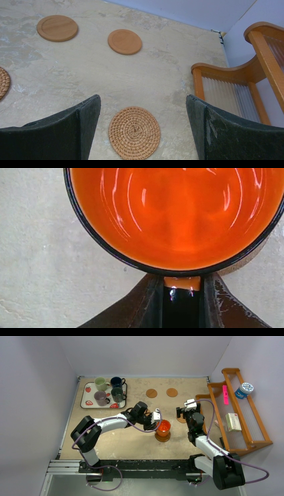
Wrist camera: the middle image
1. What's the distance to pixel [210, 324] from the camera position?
8.4 centimetres
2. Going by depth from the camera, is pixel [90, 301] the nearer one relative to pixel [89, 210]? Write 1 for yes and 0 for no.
0
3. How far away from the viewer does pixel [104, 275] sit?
23.9 centimetres
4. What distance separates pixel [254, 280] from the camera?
22.4 centimetres
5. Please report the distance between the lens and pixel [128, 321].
8.7 centimetres
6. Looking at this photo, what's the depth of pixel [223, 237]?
14.4 centimetres
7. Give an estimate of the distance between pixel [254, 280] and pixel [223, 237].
9.6 centimetres
